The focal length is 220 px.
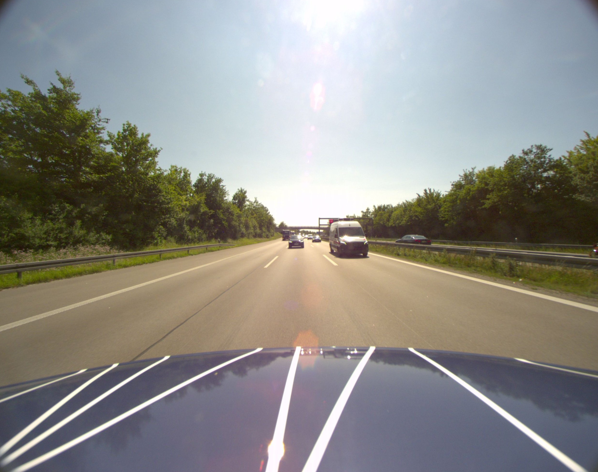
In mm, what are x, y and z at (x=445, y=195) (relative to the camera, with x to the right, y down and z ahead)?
(32458, -8954, 48947)

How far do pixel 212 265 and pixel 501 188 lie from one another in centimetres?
3681

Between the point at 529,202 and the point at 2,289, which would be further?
the point at 529,202

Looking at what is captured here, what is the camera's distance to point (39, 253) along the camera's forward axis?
11.9 m

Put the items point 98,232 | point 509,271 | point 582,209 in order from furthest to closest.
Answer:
point 582,209 → point 98,232 → point 509,271

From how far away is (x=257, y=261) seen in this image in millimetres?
14620

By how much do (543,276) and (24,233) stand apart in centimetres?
2153

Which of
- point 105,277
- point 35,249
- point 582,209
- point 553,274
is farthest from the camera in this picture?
point 582,209

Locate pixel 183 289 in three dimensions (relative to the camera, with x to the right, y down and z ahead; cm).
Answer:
(-379, 177, 714)

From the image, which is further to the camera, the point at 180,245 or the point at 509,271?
the point at 180,245

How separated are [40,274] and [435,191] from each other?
58638 millimetres

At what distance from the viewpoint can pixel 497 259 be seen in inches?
322

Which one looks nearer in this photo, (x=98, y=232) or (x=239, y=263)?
(x=239, y=263)

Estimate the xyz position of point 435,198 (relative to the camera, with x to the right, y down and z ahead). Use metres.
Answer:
(29.49, -8.15, 47.49)

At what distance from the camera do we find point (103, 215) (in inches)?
645

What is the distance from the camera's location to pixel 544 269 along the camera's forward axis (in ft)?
21.8

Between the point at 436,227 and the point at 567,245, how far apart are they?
26824 millimetres

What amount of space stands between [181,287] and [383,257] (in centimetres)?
1239

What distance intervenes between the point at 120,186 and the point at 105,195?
236 centimetres

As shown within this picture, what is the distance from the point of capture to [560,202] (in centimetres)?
2531

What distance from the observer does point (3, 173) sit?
38.7 feet

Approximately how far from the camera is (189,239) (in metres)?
27.7

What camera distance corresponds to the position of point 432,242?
19211 mm
